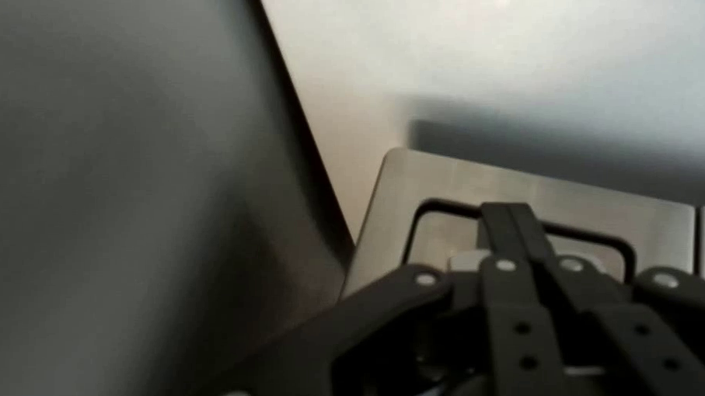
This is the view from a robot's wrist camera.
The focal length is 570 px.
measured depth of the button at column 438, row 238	16.7 centimetres.
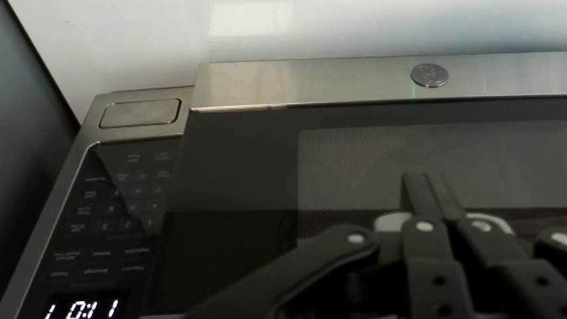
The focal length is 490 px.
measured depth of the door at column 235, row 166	35.9 centimetres.
